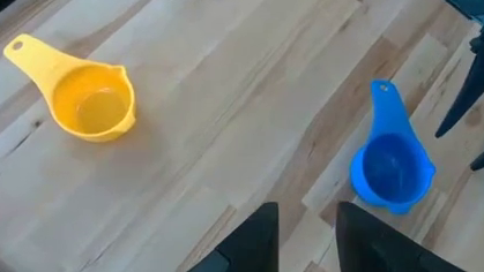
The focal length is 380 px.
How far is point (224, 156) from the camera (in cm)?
38.8
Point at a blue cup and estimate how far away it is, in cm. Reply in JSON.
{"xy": [392, 170], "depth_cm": 41.6}
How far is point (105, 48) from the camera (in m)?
0.391
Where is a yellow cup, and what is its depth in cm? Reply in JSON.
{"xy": [86, 89], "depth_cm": 36.3}
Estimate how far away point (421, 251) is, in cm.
7.5
